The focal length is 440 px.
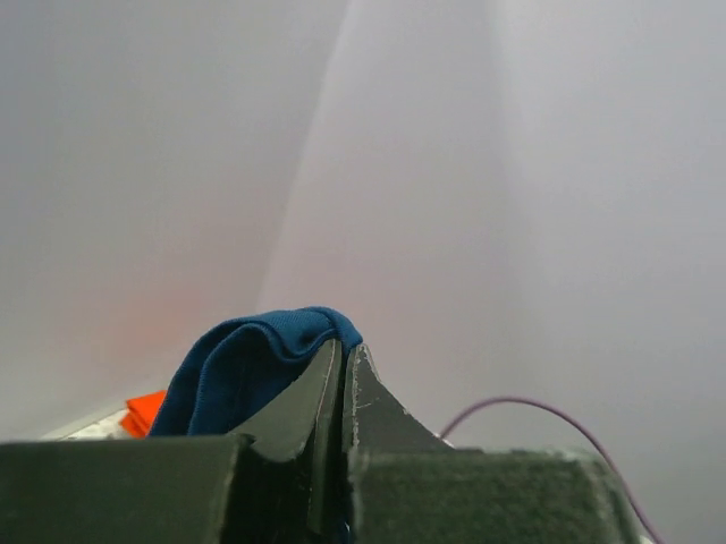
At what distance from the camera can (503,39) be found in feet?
2.289

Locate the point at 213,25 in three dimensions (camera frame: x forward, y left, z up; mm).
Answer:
(598, 214, 342)

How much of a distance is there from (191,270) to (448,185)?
49.1 centimetres

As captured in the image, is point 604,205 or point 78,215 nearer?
point 78,215

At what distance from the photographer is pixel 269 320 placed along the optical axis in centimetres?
14.9

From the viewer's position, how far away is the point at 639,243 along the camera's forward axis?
2.169 feet

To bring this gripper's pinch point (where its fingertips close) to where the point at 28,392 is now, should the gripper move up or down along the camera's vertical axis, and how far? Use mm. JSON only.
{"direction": "down", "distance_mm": 148}

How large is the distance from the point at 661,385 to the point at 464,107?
54.9 centimetres

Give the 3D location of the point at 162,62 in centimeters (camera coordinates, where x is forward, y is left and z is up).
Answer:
(56.5, 26.8, 27.5)

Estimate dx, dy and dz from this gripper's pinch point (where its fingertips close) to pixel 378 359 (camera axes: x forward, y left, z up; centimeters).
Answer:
(77.4, -2.5, -15.1)

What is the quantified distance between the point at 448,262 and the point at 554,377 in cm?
27.1

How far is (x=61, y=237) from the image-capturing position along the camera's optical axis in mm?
566

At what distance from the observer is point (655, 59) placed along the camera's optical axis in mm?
611

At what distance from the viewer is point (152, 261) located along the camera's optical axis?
2.358ft

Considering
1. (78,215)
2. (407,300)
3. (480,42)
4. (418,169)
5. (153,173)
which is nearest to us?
(78,215)

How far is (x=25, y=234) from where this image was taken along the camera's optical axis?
1.726ft

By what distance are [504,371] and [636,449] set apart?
240 mm

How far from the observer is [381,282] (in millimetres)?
886

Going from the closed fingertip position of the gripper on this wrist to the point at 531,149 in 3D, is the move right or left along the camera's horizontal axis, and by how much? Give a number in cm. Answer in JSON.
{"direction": "right", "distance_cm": 26.7}

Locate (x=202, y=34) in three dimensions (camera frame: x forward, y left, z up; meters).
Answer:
(0.592, 0.227, 0.327)

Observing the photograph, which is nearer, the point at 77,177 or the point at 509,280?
the point at 77,177

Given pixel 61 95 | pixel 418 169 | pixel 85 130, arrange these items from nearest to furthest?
pixel 61 95 → pixel 85 130 → pixel 418 169

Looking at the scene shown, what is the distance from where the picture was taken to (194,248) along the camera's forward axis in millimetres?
786

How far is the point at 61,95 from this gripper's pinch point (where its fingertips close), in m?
0.527

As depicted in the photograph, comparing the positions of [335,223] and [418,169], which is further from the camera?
[335,223]

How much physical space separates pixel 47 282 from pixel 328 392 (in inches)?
25.28

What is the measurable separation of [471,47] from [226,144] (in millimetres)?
434
